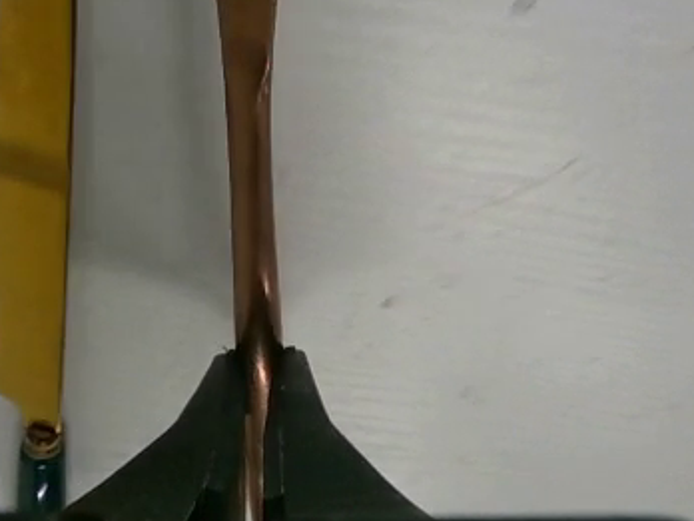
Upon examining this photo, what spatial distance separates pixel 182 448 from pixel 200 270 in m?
0.06

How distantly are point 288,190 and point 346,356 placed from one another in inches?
1.72

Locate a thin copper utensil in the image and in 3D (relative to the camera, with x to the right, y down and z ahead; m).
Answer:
(252, 82), at (-0.016, -0.029, 0.130)

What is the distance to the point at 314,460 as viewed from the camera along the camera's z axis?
9.2 cm

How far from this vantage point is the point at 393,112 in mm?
140

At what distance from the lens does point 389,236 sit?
0.510 ft

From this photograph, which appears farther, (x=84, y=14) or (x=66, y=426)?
(x=66, y=426)

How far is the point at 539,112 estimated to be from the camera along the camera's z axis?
0.473 feet

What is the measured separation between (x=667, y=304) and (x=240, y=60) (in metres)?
0.11

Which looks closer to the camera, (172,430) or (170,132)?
(172,430)

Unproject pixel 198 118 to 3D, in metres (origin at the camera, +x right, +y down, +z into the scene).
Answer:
(-0.026, -0.025, 0.136)

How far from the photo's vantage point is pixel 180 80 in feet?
0.43

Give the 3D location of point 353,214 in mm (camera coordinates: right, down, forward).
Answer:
(1, -9, 152)

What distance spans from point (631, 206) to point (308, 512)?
108 millimetres

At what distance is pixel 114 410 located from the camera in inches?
6.79

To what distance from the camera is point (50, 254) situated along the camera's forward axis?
0.477 ft

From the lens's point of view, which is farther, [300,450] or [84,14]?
[84,14]

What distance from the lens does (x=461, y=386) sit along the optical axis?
0.597 ft

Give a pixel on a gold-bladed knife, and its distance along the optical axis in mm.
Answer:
[32,182], 136 mm
